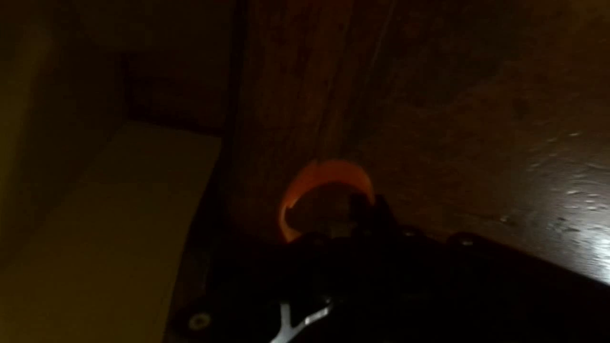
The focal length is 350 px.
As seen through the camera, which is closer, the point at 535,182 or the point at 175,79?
the point at 535,182

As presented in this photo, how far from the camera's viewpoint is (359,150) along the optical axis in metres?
0.198

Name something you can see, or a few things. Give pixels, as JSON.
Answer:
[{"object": "orange band", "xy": [333, 172]}]

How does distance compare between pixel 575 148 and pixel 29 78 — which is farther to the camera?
pixel 29 78

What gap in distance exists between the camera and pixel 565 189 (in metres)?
0.210

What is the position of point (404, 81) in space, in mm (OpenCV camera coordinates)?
(47, -44, 170)

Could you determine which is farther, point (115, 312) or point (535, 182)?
point (115, 312)

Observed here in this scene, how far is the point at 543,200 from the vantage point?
8.52 inches

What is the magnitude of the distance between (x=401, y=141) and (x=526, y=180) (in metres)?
0.082

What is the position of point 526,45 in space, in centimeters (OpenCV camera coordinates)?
(9.8, -5.7, 15.6)

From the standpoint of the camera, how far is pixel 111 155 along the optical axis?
0.959 meters

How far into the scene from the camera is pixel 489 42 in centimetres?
15.6

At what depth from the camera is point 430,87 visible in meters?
0.171

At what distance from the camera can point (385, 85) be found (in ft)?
0.562

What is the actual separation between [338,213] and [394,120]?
0.078 metres

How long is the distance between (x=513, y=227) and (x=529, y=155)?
6.3cm

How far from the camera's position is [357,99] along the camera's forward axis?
177mm

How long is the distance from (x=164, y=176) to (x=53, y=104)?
0.297 m
